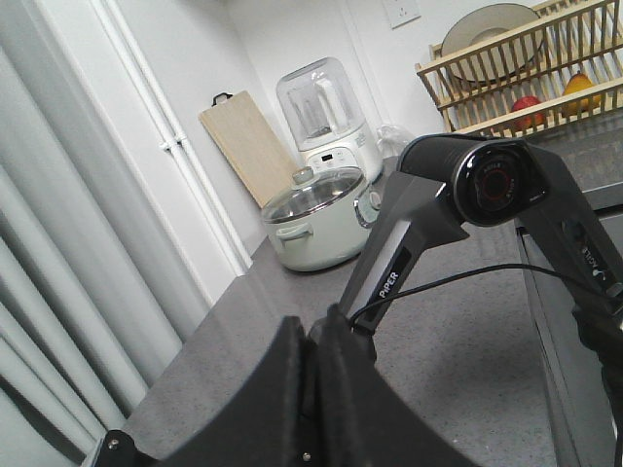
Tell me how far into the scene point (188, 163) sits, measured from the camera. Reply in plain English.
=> 41.9 inches.
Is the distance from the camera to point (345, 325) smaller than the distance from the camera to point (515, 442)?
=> yes
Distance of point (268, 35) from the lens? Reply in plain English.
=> I'd say 58.7 inches.
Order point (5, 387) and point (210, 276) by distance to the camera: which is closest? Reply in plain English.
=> Point (5, 387) sits closer.
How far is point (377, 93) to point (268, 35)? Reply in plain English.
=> I get 15.2 inches.
